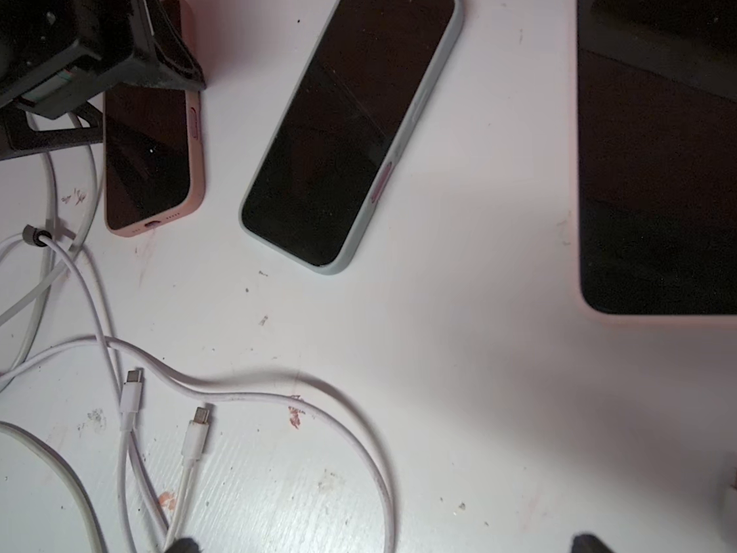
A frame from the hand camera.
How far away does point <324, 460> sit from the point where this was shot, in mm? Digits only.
211
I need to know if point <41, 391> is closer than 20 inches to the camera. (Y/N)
Y.
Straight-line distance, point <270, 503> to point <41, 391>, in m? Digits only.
0.193
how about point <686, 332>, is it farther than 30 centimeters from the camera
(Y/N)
N.
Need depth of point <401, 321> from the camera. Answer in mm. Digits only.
214
